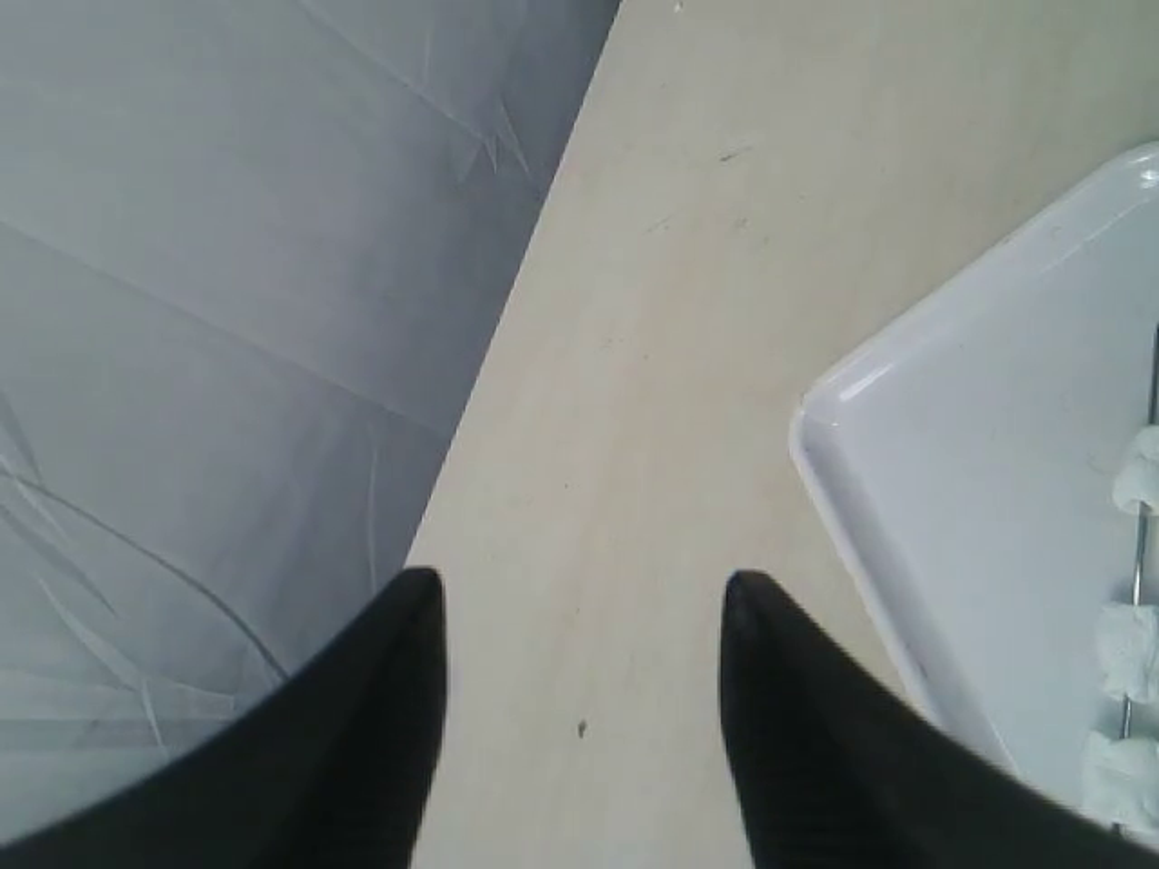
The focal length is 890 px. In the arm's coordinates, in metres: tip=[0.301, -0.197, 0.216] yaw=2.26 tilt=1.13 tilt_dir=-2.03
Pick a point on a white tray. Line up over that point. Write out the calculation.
White tray: pixel (960, 444)
Going straight down, the gripper lands at: (1102, 847)
Gap right in the image ~ -0.009 m
Gap up in the image ~ 0.145 m
Image right, in the arm's axes = (cos(yaw), sin(yaw)) = (cos(2.26), sin(2.26)) = (-0.636, 0.772)
Image up, in the arm's axes = (-sin(yaw), cos(yaw)) = (-0.772, -0.636)
Move = gap right * image right + gap up * image up = -0.009 * (-0.636, 0.772) + 0.145 * (-0.772, -0.636) = (-0.106, -0.099) m
Target = tip + move = (0.301, -0.197) + (-0.106, -0.099) = (0.195, -0.296) m
Distance to move = sqrt((-0.106)**2 + (-0.099)**2) = 0.145 m
Lined up already (within 0.02 m)? 0.145 >= 0.02, so no
